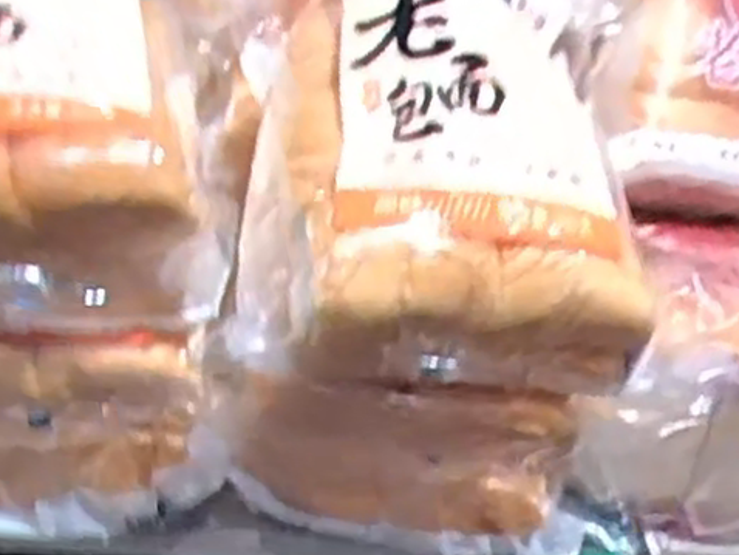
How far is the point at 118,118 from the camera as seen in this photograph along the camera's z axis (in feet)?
1.429

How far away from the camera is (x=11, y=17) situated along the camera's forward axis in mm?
456

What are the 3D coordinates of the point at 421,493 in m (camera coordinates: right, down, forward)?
(0.023, 0.097, 0.516)

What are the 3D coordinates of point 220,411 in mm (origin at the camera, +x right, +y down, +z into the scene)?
(-64, 58, 492)

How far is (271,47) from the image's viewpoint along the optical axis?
542 mm

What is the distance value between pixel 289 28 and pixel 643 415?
240mm

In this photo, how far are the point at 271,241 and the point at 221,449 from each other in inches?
4.05

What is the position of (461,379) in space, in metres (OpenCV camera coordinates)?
(0.037, 0.041, 0.468)

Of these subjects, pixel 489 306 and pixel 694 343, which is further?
pixel 694 343

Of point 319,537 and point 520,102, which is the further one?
point 319,537

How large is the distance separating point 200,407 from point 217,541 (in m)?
0.087

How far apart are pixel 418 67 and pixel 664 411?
19.1 cm

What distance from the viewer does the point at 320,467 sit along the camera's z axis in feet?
1.665

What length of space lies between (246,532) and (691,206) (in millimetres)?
286

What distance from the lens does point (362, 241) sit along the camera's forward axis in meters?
0.430

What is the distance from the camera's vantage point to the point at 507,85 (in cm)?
46.4

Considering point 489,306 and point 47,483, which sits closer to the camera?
point 489,306

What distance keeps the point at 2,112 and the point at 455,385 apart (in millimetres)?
209

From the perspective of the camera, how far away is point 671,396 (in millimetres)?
506

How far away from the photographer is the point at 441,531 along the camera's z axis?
0.529 meters

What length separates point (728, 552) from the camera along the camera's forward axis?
1.875 feet
